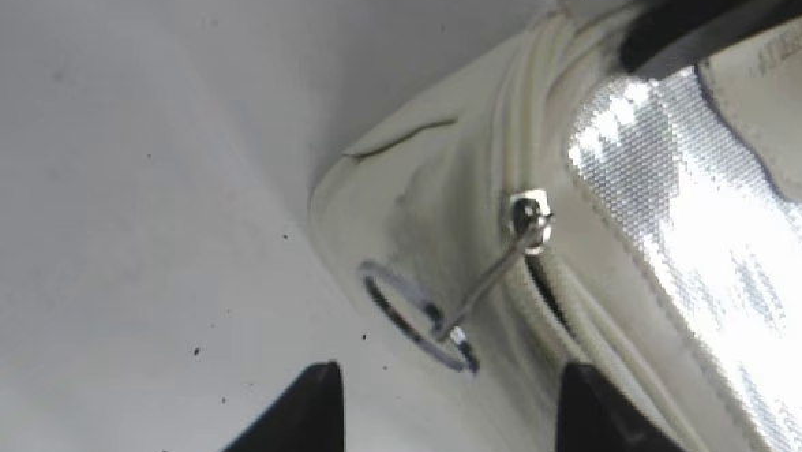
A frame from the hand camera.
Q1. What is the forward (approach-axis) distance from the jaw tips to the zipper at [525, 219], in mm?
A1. 15 mm.

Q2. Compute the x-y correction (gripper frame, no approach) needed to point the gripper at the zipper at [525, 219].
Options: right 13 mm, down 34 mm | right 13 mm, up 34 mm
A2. right 13 mm, up 34 mm

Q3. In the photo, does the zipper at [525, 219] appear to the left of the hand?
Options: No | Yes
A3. No

